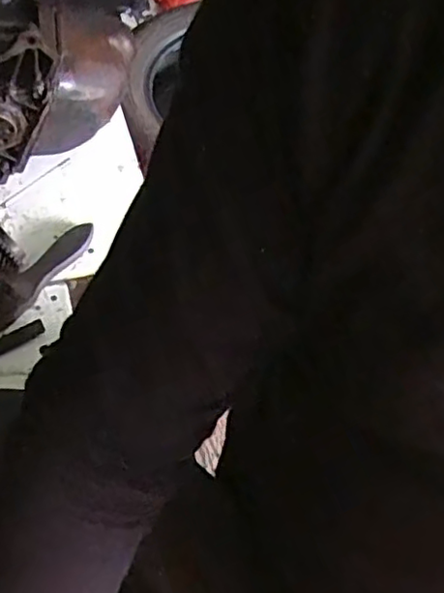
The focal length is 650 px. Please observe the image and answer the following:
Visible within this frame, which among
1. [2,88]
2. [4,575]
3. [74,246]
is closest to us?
[4,575]

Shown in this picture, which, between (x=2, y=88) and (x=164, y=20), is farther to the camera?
(x=164, y=20)

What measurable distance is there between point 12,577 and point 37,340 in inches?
17.44

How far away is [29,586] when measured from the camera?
0.349 m

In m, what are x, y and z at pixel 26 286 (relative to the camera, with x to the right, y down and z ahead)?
(-0.243, -0.012, 0.786)

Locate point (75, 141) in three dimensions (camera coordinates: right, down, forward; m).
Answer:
(-0.201, -0.213, 0.858)

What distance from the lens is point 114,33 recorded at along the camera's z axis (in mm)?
827

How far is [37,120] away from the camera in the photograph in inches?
30.13

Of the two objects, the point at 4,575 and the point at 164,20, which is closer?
the point at 4,575

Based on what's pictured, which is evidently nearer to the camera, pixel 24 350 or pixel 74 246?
pixel 24 350

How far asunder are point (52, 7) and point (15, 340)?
410mm

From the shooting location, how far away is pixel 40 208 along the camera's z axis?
860 millimetres

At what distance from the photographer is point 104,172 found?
906mm

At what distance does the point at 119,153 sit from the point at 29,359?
33.1 centimetres

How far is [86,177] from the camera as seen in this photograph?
0.893 meters

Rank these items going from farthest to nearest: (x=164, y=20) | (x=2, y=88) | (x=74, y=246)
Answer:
(x=164, y=20), (x=74, y=246), (x=2, y=88)

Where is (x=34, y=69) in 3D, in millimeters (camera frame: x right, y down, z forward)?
(-218, -264, 714)

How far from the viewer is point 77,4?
76.5cm

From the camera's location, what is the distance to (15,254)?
2.556 ft

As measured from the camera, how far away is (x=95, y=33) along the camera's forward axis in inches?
31.24

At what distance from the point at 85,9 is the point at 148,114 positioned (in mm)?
362

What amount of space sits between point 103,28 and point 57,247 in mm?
292

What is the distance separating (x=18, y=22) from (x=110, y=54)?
0.137 meters
